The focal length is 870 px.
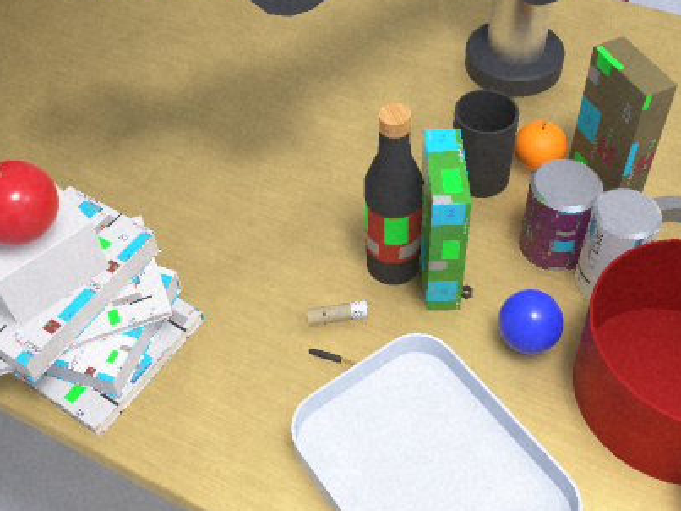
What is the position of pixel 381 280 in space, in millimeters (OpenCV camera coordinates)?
(45, 26, 960)

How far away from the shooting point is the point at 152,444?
2.820ft

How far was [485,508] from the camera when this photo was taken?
806 millimetres

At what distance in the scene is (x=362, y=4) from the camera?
1.271m

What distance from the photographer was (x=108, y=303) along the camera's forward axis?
2.919ft

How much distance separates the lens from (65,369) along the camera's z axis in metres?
0.868

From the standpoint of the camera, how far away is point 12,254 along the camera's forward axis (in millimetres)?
800

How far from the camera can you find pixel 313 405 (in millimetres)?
859

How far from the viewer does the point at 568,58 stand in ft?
3.866

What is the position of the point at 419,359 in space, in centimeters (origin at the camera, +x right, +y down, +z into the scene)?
(8.1, 10.6, 90.1)

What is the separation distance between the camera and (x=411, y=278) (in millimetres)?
963
